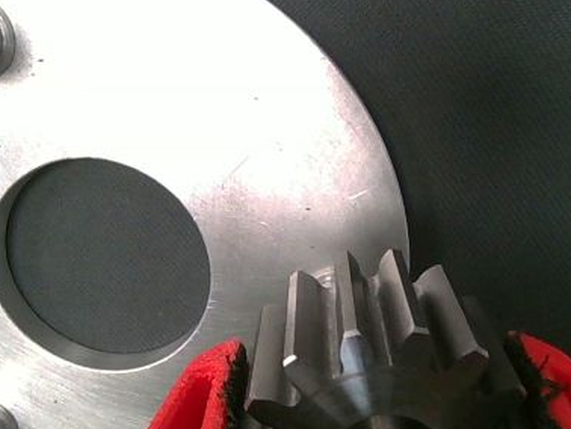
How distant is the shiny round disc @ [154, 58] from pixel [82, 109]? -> around 0.7 in
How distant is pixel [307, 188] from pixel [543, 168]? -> around 2.0 in
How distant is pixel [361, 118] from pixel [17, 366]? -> around 3.8 in
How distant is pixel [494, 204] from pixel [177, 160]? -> around 2.7 in
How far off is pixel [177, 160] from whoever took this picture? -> around 4.8 in
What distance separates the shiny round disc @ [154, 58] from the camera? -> around 4.5 in
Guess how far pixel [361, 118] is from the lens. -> around 4.5 in
